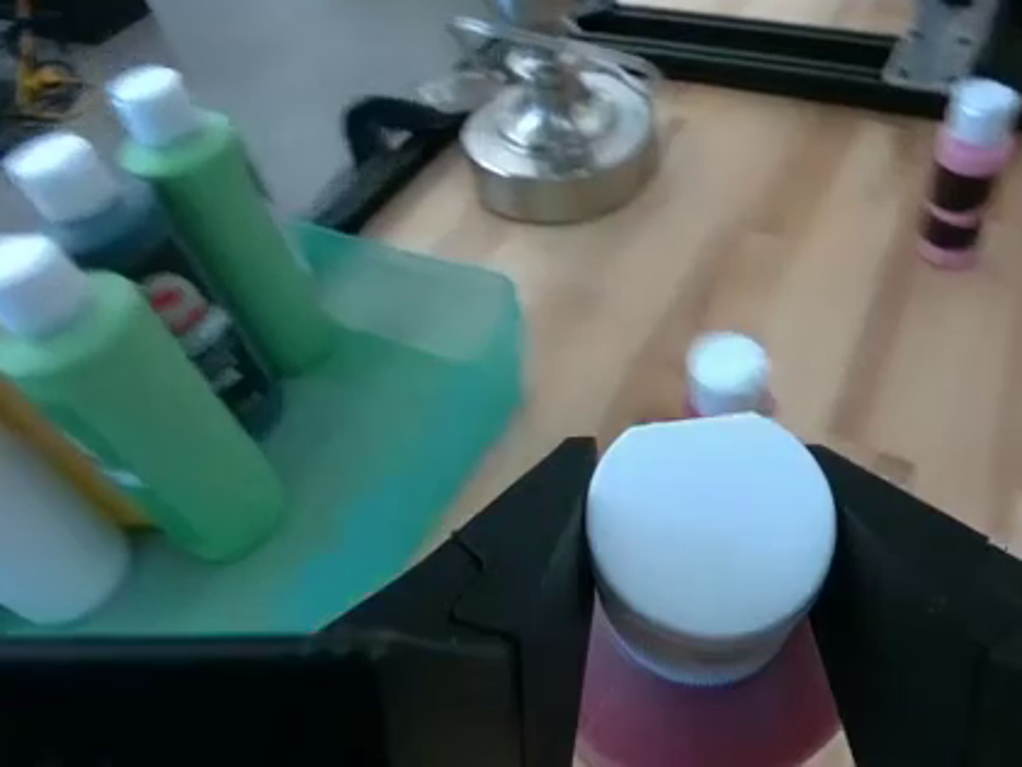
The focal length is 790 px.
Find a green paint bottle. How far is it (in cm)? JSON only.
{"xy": [183, 151], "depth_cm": 34.3}
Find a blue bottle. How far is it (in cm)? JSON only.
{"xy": [108, 219], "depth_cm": 31.3}
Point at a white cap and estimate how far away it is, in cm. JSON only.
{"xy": [20, 273], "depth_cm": 25.2}
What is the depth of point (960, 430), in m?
0.377
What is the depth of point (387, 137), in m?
0.575
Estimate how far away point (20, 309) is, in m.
0.257
